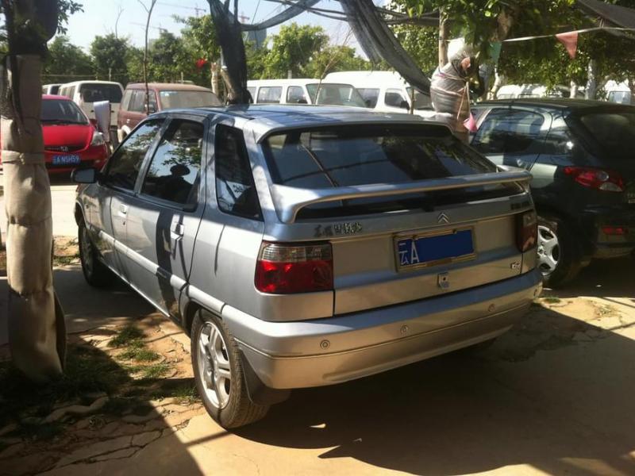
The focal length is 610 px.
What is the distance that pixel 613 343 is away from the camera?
441cm

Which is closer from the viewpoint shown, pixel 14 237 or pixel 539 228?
pixel 14 237

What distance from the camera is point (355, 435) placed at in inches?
126

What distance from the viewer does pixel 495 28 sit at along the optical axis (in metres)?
5.34

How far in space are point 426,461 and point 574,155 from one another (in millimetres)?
3430

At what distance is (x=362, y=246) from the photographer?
2793mm

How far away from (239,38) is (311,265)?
4223mm

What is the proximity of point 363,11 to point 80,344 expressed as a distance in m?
3.86

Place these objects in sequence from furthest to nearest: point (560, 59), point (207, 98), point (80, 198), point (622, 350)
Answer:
point (207, 98) > point (560, 59) > point (80, 198) > point (622, 350)

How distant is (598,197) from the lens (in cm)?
514

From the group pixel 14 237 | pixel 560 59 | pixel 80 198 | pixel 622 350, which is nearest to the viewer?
pixel 14 237

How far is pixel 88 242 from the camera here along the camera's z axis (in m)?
5.50

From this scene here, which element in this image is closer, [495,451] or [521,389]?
[495,451]

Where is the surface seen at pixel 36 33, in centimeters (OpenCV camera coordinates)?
(-151, -110, 329)

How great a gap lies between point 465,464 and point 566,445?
565 mm

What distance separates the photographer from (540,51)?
5.99 metres

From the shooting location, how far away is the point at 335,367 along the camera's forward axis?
2.75 metres

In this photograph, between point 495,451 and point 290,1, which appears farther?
point 290,1

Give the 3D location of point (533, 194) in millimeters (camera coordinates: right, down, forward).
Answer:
(1935, -388, 5512)

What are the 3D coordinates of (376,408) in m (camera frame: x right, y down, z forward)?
(0.33, 0.96, 3.46)

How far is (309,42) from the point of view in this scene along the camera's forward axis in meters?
30.5

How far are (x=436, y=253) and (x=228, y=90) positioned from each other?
180 inches

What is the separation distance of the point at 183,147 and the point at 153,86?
11.0 meters
